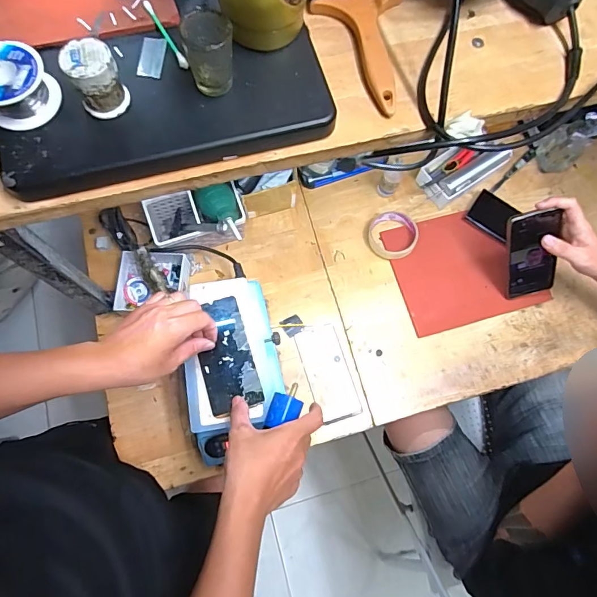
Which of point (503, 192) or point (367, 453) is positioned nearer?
point (503, 192)

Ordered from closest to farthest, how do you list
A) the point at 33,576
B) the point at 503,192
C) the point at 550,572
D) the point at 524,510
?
1. the point at 33,576
2. the point at 550,572
3. the point at 524,510
4. the point at 503,192

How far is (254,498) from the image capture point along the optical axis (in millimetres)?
419

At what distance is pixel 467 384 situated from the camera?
684mm

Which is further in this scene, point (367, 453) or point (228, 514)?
point (367, 453)

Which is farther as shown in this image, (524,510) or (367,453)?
(367,453)

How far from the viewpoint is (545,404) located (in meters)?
0.810

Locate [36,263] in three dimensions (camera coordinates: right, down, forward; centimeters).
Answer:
(-31.8, -4.2, 51.1)

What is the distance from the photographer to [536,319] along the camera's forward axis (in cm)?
71.4

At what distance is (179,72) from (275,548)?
131.5cm

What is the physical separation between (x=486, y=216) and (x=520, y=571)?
0.555m

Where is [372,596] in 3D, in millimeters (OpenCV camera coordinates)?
(212, 851, 1201)

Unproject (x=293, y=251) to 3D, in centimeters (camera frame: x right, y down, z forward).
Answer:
(-0.9, -8.5, 75.7)

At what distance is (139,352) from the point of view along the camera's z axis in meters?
0.455

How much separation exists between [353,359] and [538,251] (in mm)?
331

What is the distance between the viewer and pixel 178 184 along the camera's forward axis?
0.345m

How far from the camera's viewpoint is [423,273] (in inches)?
29.06

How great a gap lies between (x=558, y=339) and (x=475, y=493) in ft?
0.972

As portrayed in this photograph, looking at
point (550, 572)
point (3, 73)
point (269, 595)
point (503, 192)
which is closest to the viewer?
point (3, 73)

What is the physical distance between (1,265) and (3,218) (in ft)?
4.117

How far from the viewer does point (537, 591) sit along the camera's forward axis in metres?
0.552

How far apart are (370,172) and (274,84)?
1.569 ft

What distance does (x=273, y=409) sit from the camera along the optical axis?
0.516 metres
